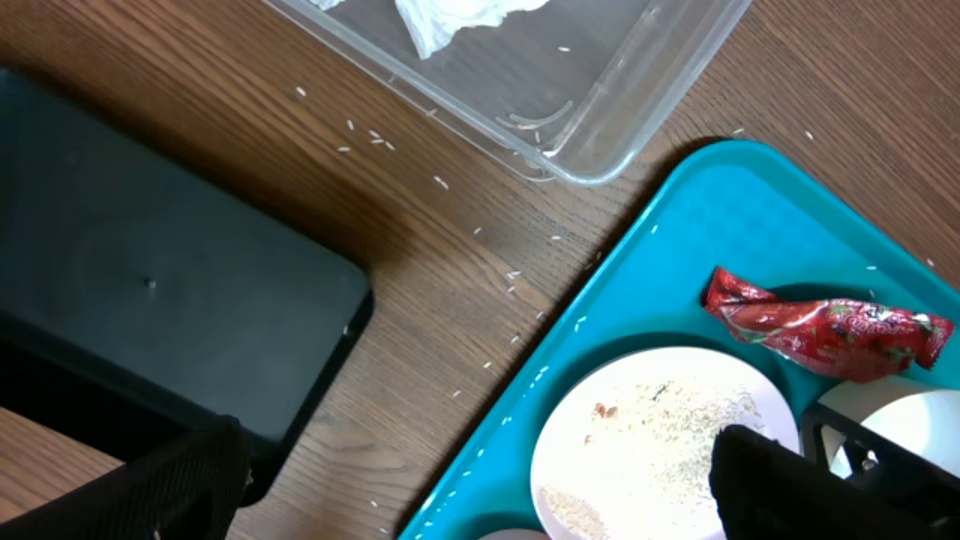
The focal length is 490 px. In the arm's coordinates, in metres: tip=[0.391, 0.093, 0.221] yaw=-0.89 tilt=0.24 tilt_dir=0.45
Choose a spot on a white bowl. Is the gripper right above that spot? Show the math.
White bowl: pixel (675, 362)
Going straight down, the gripper lands at: (461, 245)
Offset right in the picture ≈ 0.142 m
Offset up in the picture ≈ -0.076 m
Picture right, in the arm's axes = (cos(yaw), sin(yaw)) = (cos(-0.89), sin(-0.89)) = (0.629, -0.777)
Picture up, in the arm's axes = (-sin(yaw), cos(yaw)) = (0.777, 0.629)
Move = offset right × picture right + offset up × picture up = 0.142 × (0.629, -0.777) + (-0.076) × (0.777, 0.629) = (0.030, -0.158) m
Goal = tip + move = (0.391, 0.093) + (0.030, -0.158) = (0.421, -0.065) m
Length of the move = √(0.030² + (-0.158)²) = 0.161 m
Lined up (within 0.02 m)? 0.161 ≥ 0.02, so no
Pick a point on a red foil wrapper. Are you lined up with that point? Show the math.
Red foil wrapper: pixel (855, 339)
Going straight down, the gripper lands at: (461, 245)
Offset right in the picture ≈ 0.244 m
Offset up in the picture ≈ -0.053 m
Picture right, in the arm's axes = (cos(yaw), sin(yaw)) = (cos(-0.89), sin(-0.89)) = (0.629, -0.777)
Picture up, in the arm's axes = (-sin(yaw), cos(yaw)) = (0.777, 0.629)
Move = offset right × picture right + offset up × picture up = 0.244 × (0.629, -0.777) + (-0.053) × (0.777, 0.629) = (0.112, -0.223) m
Goal = tip + move = (0.391, 0.093) + (0.112, -0.223) = (0.503, -0.130) m
Length of the move = √(0.112² + (-0.223)²) = 0.250 m
Lined up (within 0.02 m)? 0.250 ≥ 0.02, so no
